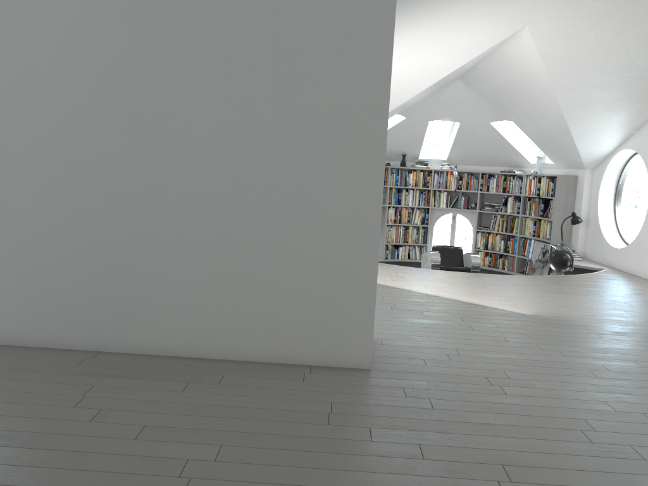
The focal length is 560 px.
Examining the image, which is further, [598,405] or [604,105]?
[604,105]

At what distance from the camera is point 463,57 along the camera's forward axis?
21.8 feet

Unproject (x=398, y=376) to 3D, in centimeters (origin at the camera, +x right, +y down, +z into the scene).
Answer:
(44, 89, 332)

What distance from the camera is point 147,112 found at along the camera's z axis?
130 inches

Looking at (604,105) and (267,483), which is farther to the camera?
(604,105)

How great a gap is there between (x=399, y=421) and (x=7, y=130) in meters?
2.77

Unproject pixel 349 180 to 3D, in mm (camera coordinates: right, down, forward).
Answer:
(151, -272, 3301)

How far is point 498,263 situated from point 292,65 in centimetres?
873

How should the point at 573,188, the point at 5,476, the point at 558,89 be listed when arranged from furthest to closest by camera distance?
the point at 573,188, the point at 558,89, the point at 5,476

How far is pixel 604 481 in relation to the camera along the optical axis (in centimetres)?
226

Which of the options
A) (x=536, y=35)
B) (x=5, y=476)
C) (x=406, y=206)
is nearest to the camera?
(x=5, y=476)

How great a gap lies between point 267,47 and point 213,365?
1.89m

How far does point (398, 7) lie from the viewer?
19.3 ft

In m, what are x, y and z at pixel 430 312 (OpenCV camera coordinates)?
(0.94, 0.76, 4.94)

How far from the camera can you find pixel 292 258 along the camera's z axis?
336cm

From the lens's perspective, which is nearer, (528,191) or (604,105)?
(604,105)

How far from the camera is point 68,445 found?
230cm

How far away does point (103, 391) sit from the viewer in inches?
112

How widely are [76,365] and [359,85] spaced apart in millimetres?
2273

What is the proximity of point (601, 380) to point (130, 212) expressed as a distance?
10.00 ft

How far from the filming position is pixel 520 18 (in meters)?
5.92

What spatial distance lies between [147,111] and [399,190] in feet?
27.8

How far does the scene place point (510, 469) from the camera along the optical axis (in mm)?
2321
